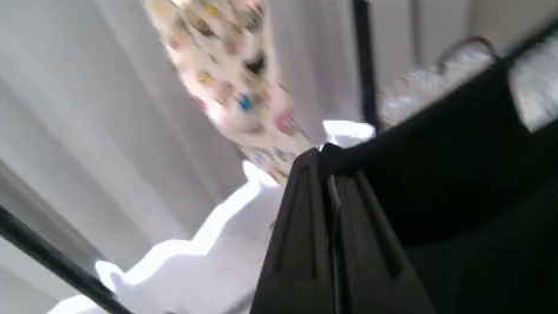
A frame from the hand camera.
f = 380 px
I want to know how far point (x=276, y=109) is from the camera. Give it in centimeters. about 58.0 centimeters
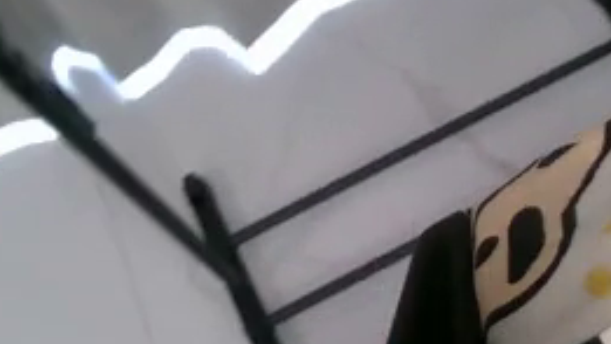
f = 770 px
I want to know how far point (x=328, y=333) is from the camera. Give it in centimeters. about 103.7 centimeters
